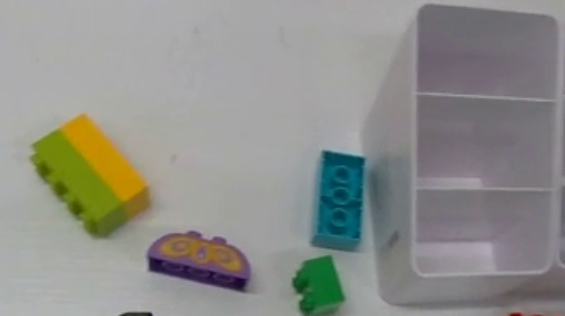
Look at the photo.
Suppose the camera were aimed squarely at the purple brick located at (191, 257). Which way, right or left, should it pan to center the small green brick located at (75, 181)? left
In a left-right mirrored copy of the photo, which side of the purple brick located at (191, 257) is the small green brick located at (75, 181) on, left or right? right
